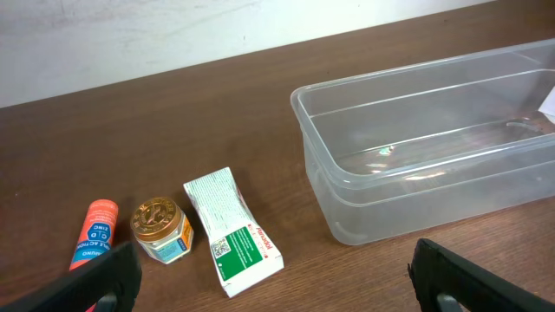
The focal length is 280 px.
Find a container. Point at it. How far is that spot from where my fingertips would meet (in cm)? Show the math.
Where the fingertips would meet: at (276, 256), depth ≈ 9.5 cm
Container: at (428, 137), depth ≈ 34.9 cm
Ahead = object depth − fingertip depth = 34.9 − 9.5 = 25.4 cm
Right of the fingertips ≈ 18.8 cm
Down from the fingertips ≈ -5.8 cm
Total distance = √(ahead² + right² + down²) = √(25.4² + 18.8² + (-5.8)²) = 32.1 cm
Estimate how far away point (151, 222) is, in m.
0.230
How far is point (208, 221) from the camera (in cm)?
24.7
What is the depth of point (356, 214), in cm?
21.2
